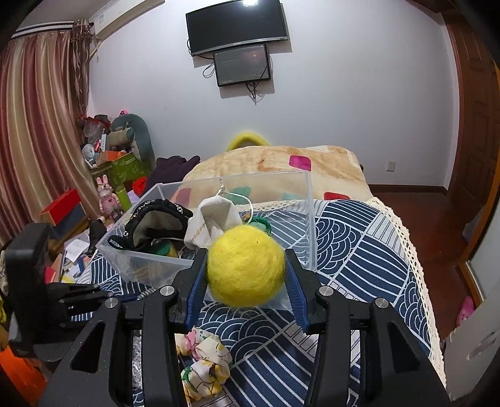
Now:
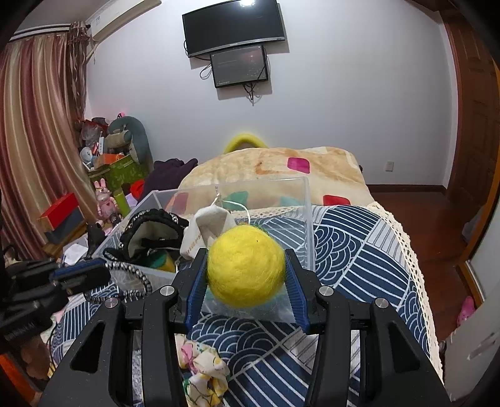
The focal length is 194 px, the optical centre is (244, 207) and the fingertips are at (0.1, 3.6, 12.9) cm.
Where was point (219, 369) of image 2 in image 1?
[222, 356]
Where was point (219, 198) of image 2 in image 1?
[223, 190]
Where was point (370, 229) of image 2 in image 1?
[369, 221]
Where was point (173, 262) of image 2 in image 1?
[177, 253]
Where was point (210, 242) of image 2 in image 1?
[214, 233]
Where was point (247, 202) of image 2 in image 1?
[250, 196]
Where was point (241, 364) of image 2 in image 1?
[243, 352]
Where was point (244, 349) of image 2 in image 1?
[247, 337]
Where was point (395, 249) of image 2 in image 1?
[394, 241]
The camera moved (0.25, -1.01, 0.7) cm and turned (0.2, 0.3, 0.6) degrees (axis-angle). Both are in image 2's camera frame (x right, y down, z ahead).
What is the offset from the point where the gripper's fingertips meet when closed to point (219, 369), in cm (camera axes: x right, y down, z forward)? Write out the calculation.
In image 1: (222, 356)
Lens distortion: too large to triangulate
Estimated depth ≈ 11.5 cm
Right of the camera ≈ -2.0 cm
Down from the camera ≈ 13.1 cm
From the fingertips = (right, down, depth) - fingertips = (-2.0, 13.1, 11.5) - (0.1, 3.6, 12.9) = (-2.1, 9.5, -1.4) cm
Between the fingers? no
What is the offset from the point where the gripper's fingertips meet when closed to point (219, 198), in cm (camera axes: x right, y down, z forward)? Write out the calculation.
In image 1: (223, 190)
Lens distortion: small
With the camera's turn undone = (223, 190) rotated by (-0.2, -0.3, -0.6) degrees = (222, 191)
Shift in y = 191 - 198 = -7 px, too small to triangulate
Estimated depth ≈ 25.1 cm
Right of the camera = (x - centre x) · depth / focal length = (219 - 244) · 25.1 / 194 = -3.2 cm
Down from the camera = (y - centre y) · depth / focal length = (198 - 207) · 25.1 / 194 = -1.2 cm
From the fingertips = (right, down, depth) - fingertips = (-3.2, -1.2, 25.1) - (0.1, 3.6, 12.9) = (-3.3, -4.8, 12.2) cm
Between the fingers? no
